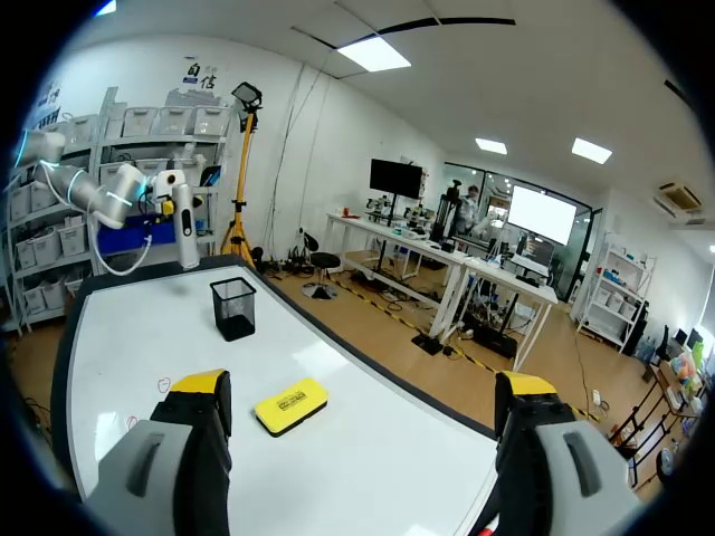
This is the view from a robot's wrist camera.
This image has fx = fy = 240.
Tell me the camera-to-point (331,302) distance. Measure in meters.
About 2.27 m.
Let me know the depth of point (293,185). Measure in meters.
About 2.63 m.
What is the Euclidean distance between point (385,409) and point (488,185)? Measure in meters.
About 5.83 m.
